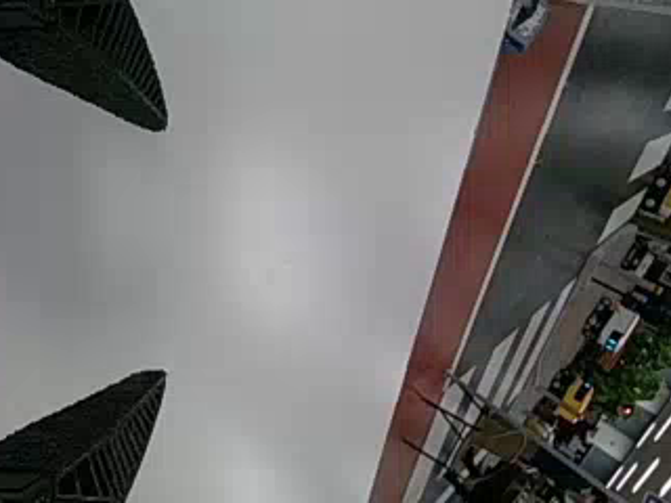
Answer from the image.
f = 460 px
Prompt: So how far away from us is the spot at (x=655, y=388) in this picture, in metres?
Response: About 8.82 metres

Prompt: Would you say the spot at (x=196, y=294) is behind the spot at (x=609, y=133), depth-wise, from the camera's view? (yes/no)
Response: No

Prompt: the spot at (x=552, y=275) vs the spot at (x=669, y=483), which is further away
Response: The spot at (x=669, y=483)

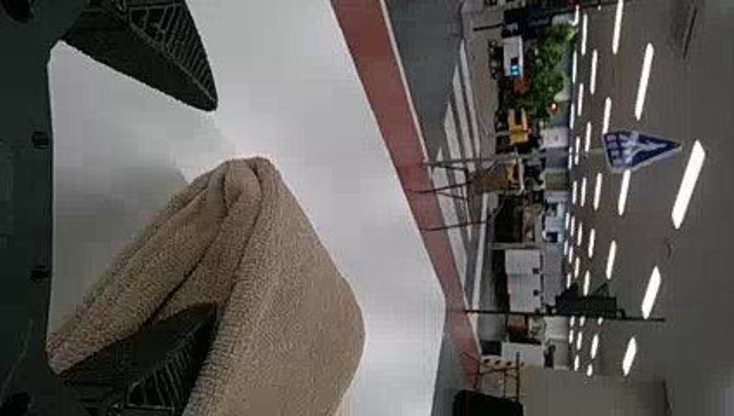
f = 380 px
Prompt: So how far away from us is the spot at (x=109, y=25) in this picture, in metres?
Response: About 0.12 metres

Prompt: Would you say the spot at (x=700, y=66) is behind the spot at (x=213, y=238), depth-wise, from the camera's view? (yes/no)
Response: Yes

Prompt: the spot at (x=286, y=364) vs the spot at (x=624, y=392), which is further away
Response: The spot at (x=624, y=392)

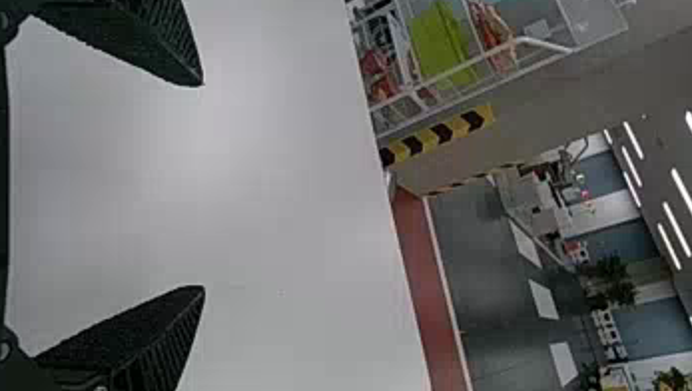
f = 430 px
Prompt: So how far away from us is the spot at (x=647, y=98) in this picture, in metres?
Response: About 2.42 metres

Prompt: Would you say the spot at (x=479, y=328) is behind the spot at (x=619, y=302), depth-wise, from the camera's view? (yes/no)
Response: No

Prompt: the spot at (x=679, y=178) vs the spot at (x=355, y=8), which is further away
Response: The spot at (x=679, y=178)

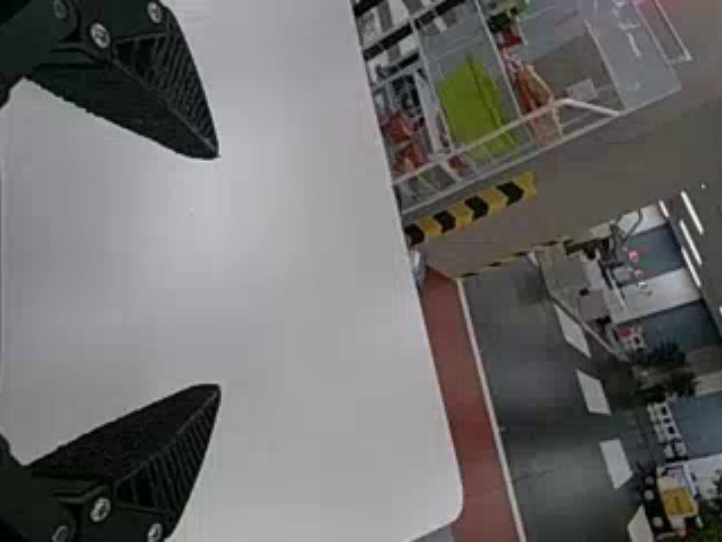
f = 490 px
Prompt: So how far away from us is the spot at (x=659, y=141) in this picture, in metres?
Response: About 2.16 metres

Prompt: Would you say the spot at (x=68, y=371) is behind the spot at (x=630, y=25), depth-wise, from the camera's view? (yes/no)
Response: No

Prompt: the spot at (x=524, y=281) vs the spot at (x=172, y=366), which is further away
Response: The spot at (x=524, y=281)

